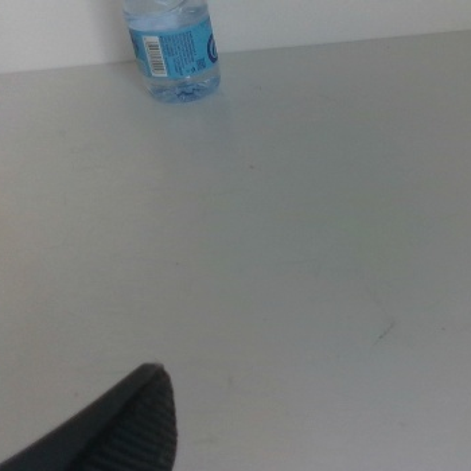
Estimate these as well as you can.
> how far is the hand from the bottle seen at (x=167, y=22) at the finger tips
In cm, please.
~43.9cm.
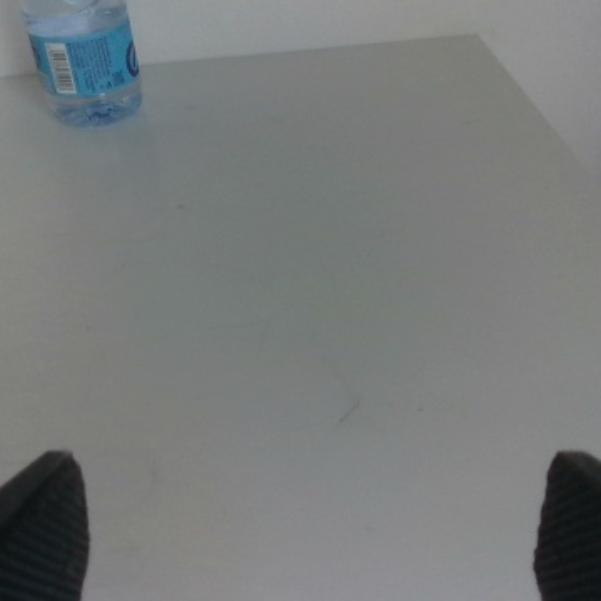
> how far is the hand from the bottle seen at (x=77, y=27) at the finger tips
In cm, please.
~43.9cm.
